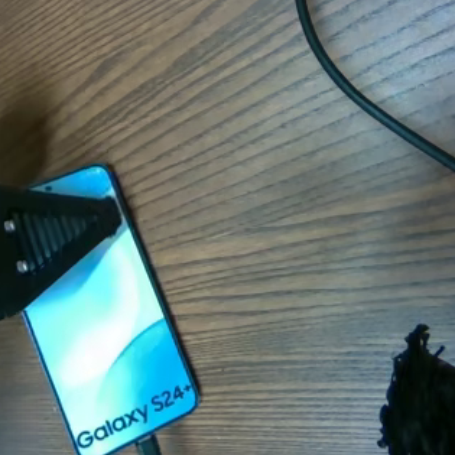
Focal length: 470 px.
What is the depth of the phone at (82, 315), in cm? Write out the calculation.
Physical size ≈ 7.9 cm
Endpoints: (32, 335), (156, 287)
Apparent size = sqrt((156 - 32)^2 + (335 - 287)^2) = 133 px
Depth = focal length * physical size / apparent size = 470 * 7.9 / 133 = 27.9 cm
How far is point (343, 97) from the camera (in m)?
0.220
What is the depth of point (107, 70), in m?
0.281
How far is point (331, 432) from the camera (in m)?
0.247
